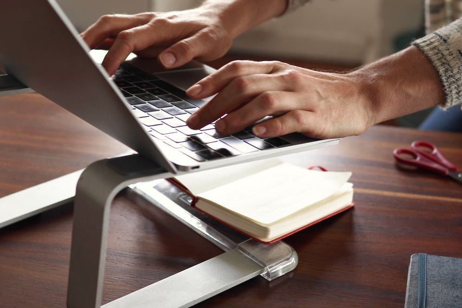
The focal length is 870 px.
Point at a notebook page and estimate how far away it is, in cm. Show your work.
Position in the image: (277, 192)
Endpoints: (200, 197), (347, 181)
Size in pixels = sqrt((347 - 200)^2 + (197 - 181)^2) = 148 px
Real size: about 12.2 cm
Depth = focal length * real size / size in pixels = 870 * 12.2 / 148 = 71.7 cm
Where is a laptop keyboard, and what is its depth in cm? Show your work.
Position in the image: (174, 117)
Endpoints: (112, 79), (286, 145)
Size in pixels = sqrt((286 - 112)^2 + (145 - 79)^2) = 186 px
Real size: about 14.0 cm
Depth = focal length * real size / size in pixels = 870 * 14.0 / 186 = 65.5 cm
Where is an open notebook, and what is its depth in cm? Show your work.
Position in the image: (267, 197)
Endpoints: (171, 179), (351, 198)
Size in pixels = sqrt((351 - 171)^2 + (198 - 179)^2) = 181 px
Real size: about 15.0 cm
Depth = focal length * real size / size in pixels = 870 * 15.0 / 181 = 72.1 cm
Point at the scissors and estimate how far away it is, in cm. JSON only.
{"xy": [437, 165], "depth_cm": 82.9}
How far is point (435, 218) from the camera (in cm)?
74.8
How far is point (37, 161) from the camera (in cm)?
80.8
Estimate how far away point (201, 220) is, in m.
0.719
